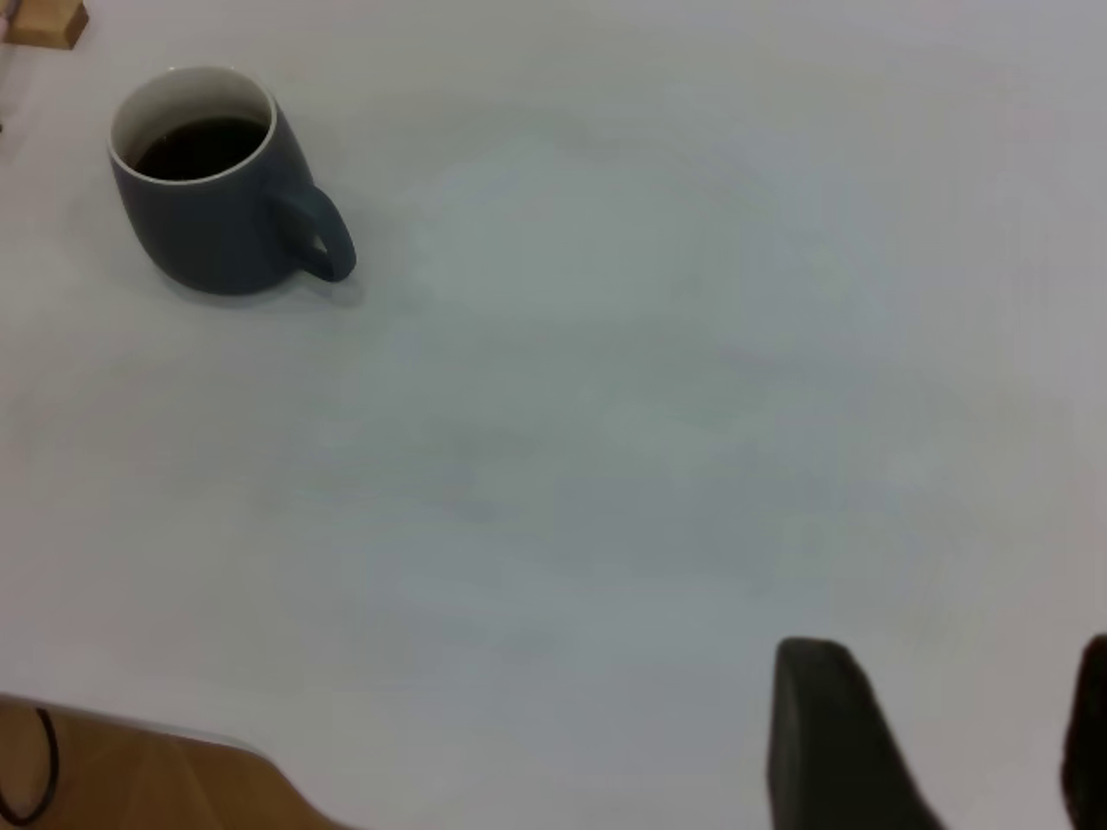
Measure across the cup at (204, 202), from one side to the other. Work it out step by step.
True size ~ 9.6 cm
Edges: (141, 239), (300, 149)
Size in pixels = sqrt((300 - 141)**2 + (239 - 149)**2) = 183 px
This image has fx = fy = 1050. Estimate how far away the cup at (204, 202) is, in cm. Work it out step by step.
Depth = focal length * true size / size in pixels = 1050 * 9.6 / 183 = 55.1 cm
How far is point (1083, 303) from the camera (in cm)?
58.7
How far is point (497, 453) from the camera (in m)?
0.530
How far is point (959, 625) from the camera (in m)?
0.490
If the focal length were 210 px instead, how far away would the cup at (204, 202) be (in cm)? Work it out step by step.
Depth = focal length * true size / size in pixels = 210 * 9.6 / 183 = 11.0 cm
